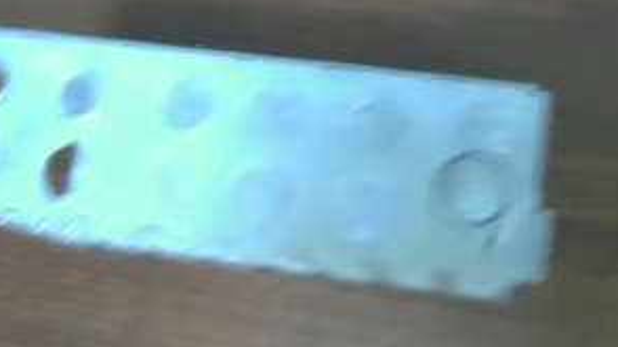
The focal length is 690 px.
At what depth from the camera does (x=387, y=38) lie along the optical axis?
0.294 meters

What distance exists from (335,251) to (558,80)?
144 millimetres

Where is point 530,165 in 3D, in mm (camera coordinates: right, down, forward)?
(61, -2, 184)

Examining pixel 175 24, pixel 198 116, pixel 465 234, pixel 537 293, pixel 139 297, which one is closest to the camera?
pixel 465 234

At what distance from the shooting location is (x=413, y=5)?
0.972 ft

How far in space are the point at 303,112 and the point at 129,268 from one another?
131mm

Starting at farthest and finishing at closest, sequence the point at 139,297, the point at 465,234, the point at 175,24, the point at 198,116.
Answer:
the point at 175,24 → the point at 139,297 → the point at 198,116 → the point at 465,234

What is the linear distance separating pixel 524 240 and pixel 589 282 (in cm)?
9.6

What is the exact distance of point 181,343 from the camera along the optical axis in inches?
11.06

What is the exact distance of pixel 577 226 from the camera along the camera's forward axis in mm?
264

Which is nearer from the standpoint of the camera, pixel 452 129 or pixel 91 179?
pixel 452 129

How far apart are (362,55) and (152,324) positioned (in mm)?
141

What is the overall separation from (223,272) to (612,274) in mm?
156

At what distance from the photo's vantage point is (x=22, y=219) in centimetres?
21.2

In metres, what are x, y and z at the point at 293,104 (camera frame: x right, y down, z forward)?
(-0.004, -0.019, 0.200)

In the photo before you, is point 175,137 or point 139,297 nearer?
point 175,137

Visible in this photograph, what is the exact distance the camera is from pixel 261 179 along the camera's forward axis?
0.199 meters

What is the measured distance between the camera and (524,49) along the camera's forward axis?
11.21 inches

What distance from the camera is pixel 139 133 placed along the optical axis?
0.208m

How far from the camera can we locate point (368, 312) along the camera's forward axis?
0.887 feet

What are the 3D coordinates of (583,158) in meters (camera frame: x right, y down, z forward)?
(0.112, -0.006, 0.270)

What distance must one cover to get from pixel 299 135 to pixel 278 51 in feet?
0.367

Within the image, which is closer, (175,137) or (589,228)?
(175,137)
